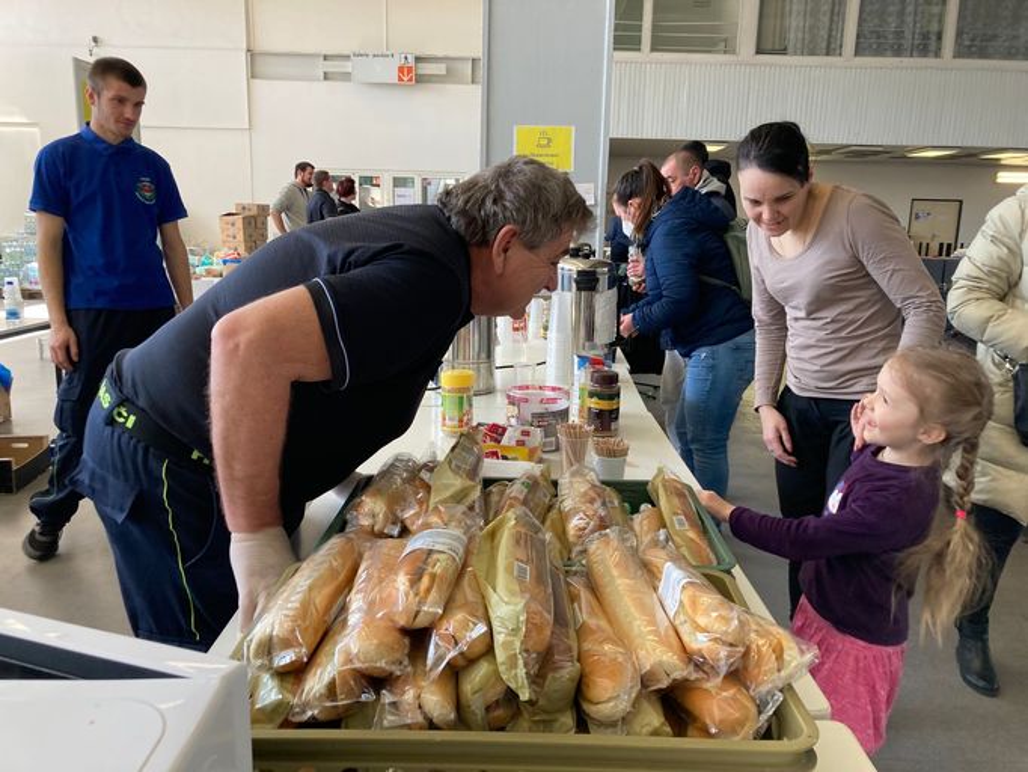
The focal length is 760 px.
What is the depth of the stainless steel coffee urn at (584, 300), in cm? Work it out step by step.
Endpoints: (587, 258), (589, 350)
Physical span ~ 31.3 cm
Apparent span = sqrt((589 - 587)**2 + (350 - 258)**2) = 92 px
Depth = focal length * physical span / apparent span = 760 * 31.3 / 92 = 258.6 cm
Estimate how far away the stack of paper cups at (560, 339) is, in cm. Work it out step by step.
Endpoints: (561, 290), (559, 386)
Physical span ~ 30.8 cm
Apparent span = sqrt((561 - 559)**2 + (386 - 290)**2) = 96 px
Depth = focal length * physical span / apparent span = 760 * 30.8 / 96 = 243.8 cm
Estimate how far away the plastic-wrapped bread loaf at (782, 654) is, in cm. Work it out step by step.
Endpoints: (756, 614), (756, 697)
Physical span ~ 8.1 cm
Apparent span = 697 - 614 = 83 px
Depth = focal length * physical span / apparent span = 760 * 8.1 / 83 = 74.2 cm
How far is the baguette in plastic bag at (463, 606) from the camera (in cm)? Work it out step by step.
Endpoints: (480, 544), (427, 664)
Physical span ~ 12.7 cm
Apparent span = sqrt((480 - 427)**2 + (664 - 544)**2) = 131 px
Depth = focal length * physical span / apparent span = 760 * 12.7 / 131 = 73.7 cm
